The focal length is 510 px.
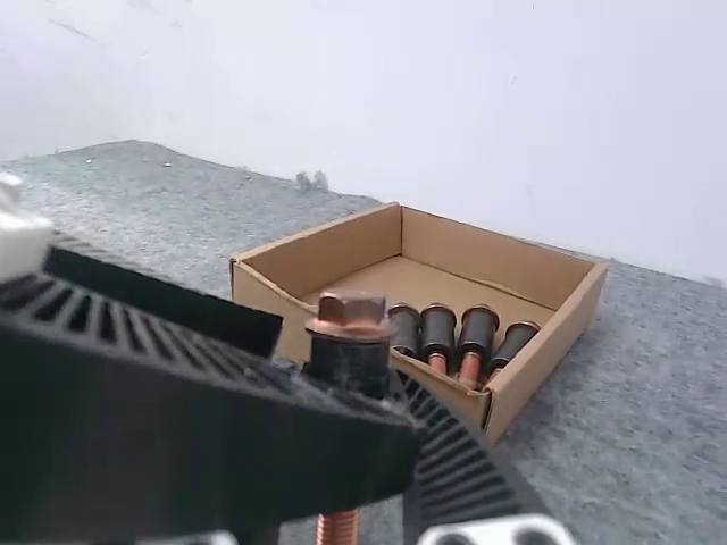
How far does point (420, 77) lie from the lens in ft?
1.404

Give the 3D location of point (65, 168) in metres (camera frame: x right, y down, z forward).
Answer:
(-0.312, -0.105, 0.518)

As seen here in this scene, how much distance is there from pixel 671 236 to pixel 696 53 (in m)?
0.124

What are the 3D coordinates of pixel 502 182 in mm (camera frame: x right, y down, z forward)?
(105, -75, 424)

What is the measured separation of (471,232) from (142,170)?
0.367 meters

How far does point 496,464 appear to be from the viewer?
0.087 metres

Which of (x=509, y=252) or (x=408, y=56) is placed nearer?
(x=509, y=252)

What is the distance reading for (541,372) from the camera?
237 mm

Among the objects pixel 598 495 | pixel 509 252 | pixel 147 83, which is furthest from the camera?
pixel 147 83

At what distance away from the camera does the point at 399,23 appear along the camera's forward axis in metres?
0.421

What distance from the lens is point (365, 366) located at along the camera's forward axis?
112 millimetres

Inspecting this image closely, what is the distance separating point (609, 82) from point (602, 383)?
8.80 inches

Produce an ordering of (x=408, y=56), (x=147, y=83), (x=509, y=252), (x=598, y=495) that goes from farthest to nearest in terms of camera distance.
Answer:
(x=147, y=83) → (x=408, y=56) → (x=509, y=252) → (x=598, y=495)

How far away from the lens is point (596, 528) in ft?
0.588

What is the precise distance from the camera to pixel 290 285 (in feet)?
0.964

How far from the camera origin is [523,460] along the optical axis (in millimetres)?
205

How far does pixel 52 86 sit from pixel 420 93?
1.801ft

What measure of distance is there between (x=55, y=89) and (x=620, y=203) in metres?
0.713

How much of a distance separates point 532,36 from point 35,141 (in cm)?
72.9

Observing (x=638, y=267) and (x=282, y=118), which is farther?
(x=282, y=118)

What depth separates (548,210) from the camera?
0.414m

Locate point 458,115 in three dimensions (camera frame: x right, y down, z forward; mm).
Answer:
(69, -130, 424)

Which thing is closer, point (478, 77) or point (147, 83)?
point (478, 77)
